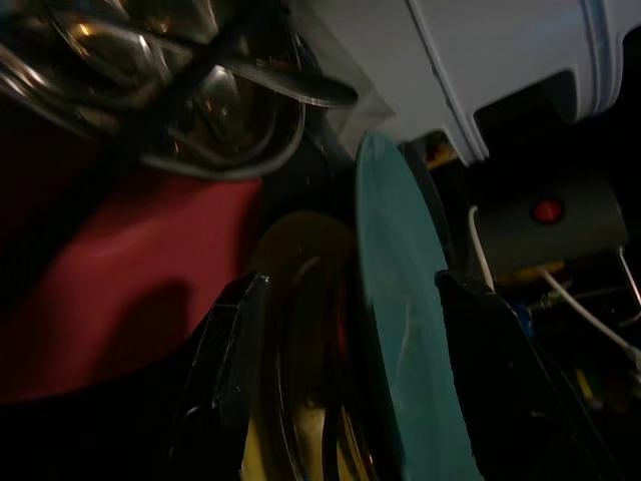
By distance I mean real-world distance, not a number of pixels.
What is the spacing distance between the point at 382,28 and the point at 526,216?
0.403 metres

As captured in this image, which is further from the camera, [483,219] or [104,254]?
[483,219]

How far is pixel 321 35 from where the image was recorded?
313 mm

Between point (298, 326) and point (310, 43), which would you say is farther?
point (310, 43)

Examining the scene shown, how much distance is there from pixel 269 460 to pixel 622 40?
14.10 inches

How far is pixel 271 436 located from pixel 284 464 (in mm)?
11

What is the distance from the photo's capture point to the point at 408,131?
0.339m

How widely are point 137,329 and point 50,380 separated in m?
0.027

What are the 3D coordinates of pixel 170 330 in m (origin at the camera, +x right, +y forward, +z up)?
(-0.049, 0.131, -0.030)

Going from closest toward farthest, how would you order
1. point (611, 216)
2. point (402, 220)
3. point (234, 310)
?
point (234, 310) < point (402, 220) < point (611, 216)

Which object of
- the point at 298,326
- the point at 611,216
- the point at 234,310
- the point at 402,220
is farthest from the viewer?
the point at 611,216

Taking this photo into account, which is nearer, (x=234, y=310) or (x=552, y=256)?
(x=234, y=310)

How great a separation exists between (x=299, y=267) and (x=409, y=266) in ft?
0.280

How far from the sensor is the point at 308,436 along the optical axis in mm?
153

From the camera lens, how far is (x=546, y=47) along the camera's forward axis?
285 mm

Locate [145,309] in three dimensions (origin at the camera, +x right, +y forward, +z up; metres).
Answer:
(-0.055, 0.126, -0.022)

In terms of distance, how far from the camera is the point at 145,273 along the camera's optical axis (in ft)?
0.423

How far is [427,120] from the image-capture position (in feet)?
1.090

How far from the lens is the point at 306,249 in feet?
0.693

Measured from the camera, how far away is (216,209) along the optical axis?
160mm

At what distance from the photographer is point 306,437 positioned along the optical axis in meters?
0.152

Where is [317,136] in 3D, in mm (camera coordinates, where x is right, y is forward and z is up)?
(-4, 291, 72)

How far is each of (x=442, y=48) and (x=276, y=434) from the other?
279mm
